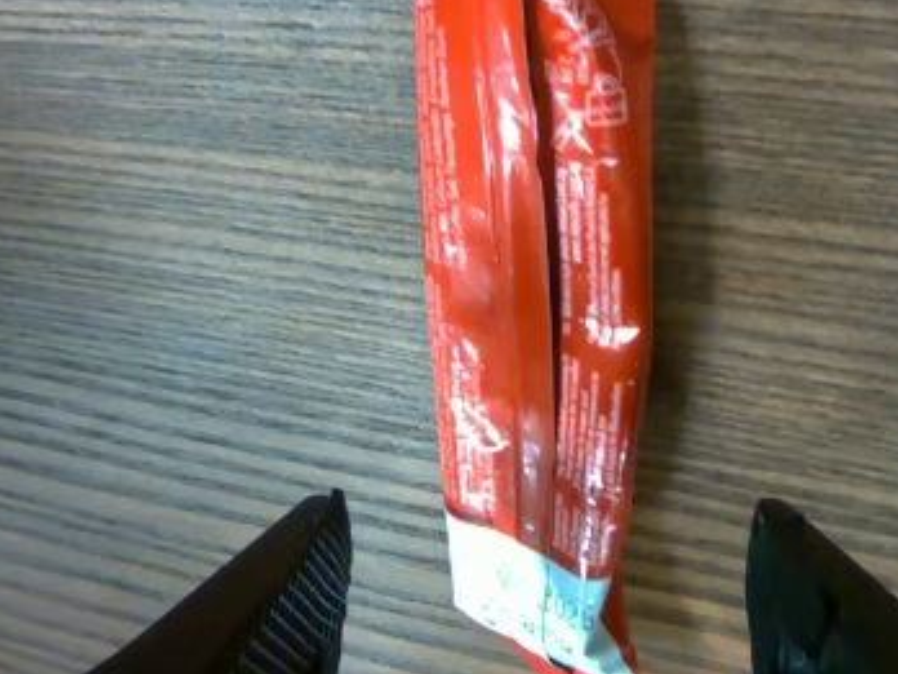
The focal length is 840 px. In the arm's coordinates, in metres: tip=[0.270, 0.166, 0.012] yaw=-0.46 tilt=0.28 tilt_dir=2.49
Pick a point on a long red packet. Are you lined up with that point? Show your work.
Long red packet: pixel (535, 52)
Where the gripper would land: (569, 477)
Error right in the image ≈ -0.005 m
Error up in the image ≈ 0.052 m
Image right, in the arm's axes = (cos(yaw), sin(yaw)) = (cos(-0.46), sin(-0.46)) = (0.896, -0.444)
Image up, in the arm's axes = (-sin(yaw), cos(yaw)) = (0.444, 0.896)
Move = error right * image right + error up * image up = -0.005 * (0.896, -0.444) + 0.052 * (0.444, 0.896) = (0.019, 0.049) m
Target = tip + move = (0.270, 0.166) + (0.019, 0.049) = (0.289, 0.215) m
Length of the move = sqrt(0.019^2 + 0.049^2) = 0.053 m
Lined up (within 0.02 m)? 0.053 >= 0.02, so no
